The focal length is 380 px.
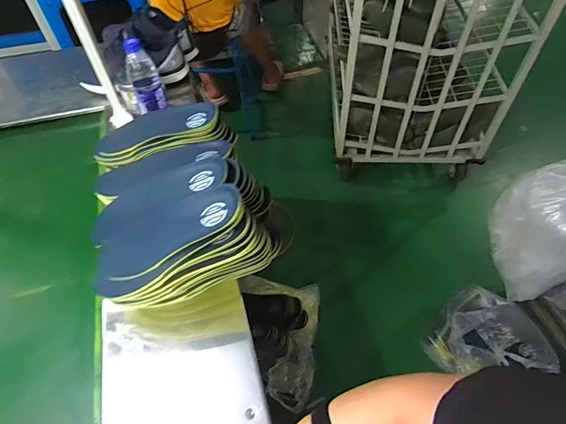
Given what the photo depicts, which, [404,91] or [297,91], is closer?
[404,91]

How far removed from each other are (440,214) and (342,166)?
0.493 meters

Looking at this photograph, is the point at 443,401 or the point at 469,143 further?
the point at 469,143

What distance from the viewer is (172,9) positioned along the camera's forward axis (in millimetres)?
1375

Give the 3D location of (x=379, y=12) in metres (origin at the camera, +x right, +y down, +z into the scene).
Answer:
(0.298, -0.617, 1.175)

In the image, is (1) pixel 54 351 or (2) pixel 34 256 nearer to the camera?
(1) pixel 54 351

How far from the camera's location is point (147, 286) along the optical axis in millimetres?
559

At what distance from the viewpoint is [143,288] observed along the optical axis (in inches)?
22.12

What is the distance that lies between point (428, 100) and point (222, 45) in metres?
0.856

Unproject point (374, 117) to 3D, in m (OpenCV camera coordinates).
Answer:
(0.351, -0.361, 1.452)

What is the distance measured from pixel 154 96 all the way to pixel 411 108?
3.211 ft

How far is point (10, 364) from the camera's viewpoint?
62.5cm

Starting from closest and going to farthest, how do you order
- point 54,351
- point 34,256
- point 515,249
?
point 54,351 → point 34,256 → point 515,249

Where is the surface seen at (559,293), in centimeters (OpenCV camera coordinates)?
(83.3, 24.7, 114.6)

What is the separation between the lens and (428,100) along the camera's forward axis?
143.5 centimetres

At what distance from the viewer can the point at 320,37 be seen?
235.7 cm

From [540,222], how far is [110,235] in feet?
3.428

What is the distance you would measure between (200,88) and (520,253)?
5.409ft

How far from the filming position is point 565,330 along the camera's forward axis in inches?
45.50

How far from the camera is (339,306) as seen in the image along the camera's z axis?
1.373m

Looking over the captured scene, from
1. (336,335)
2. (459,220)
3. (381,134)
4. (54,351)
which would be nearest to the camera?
(54,351)

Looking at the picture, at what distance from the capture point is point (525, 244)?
1081 millimetres

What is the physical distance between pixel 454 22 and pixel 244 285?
1.460 meters
